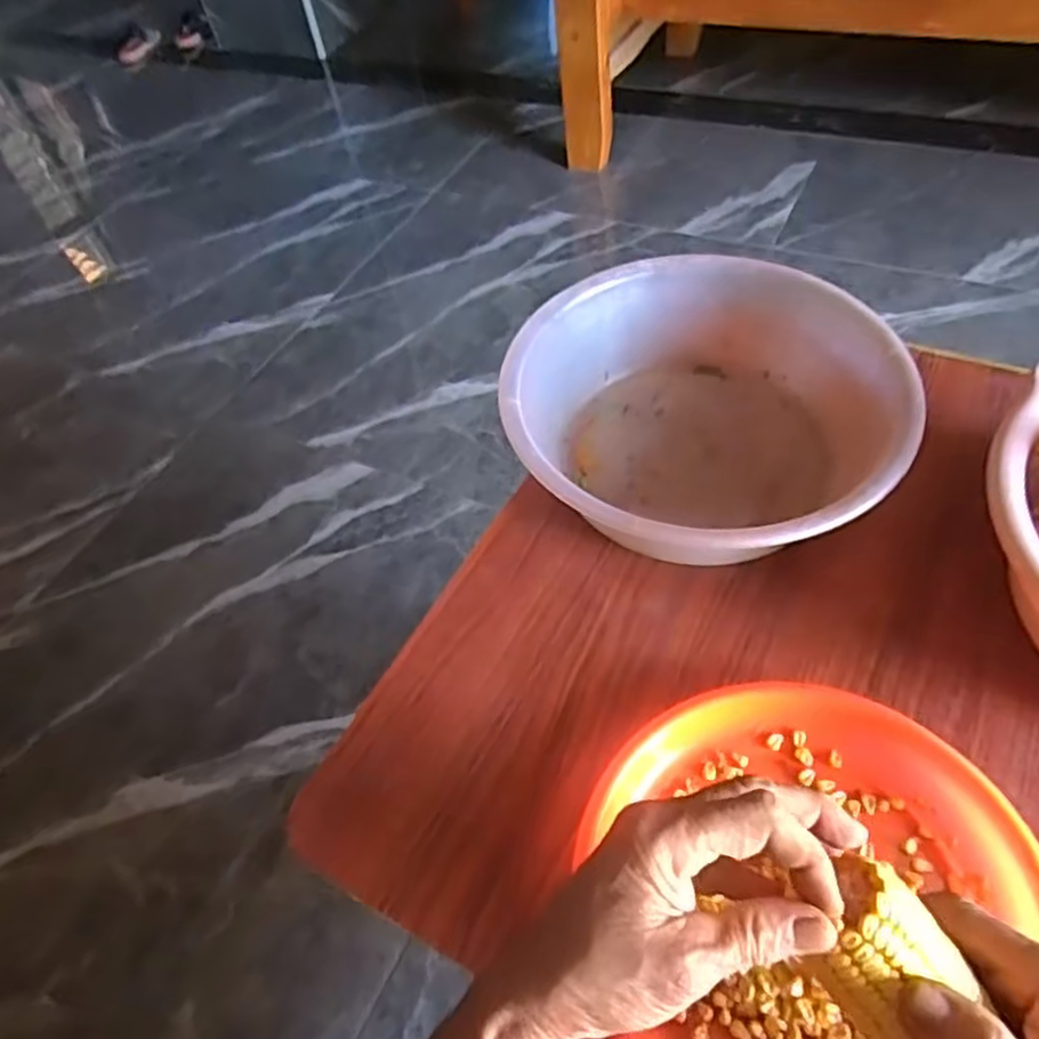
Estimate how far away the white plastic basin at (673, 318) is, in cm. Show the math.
Opposite edges: (498, 409), (925, 409)
Real span ≈ 32.3 cm
Span in the image = 925 - 498 = 427 px
Focal length ≈ 770 px
Depth = focal length * real span / span in the image = 770 * 32.3 / 427 = 58.2 cm
